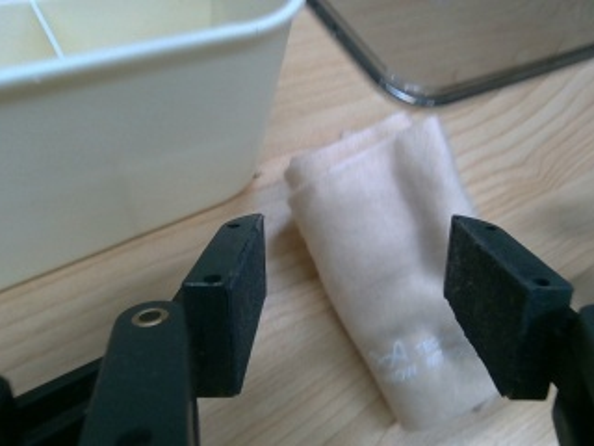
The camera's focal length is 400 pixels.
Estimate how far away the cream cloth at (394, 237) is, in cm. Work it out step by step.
Actual size: about 9.1 cm
Opposite edges: (351, 133), (467, 411)
Size in the image = sqrt((467 - 351)^2 + (411 - 133)^2) = 301 px
Distance from the camera = focal length * actual size / size in the image = 400 * 9.1 / 301 = 12.1 cm
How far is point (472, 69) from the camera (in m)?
0.233
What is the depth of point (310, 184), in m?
0.118
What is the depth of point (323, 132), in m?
0.184
